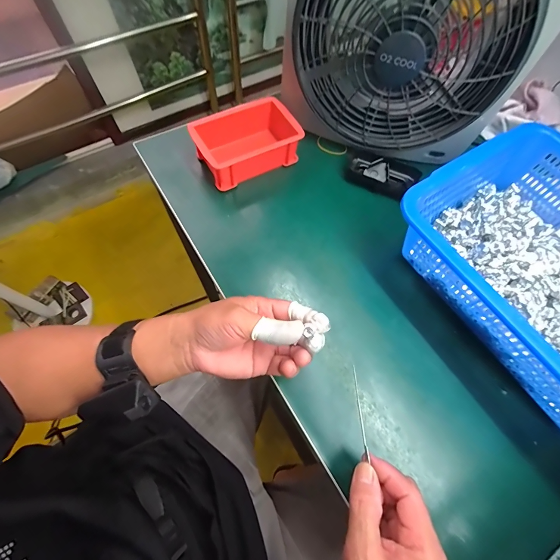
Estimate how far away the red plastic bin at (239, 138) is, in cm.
45.7
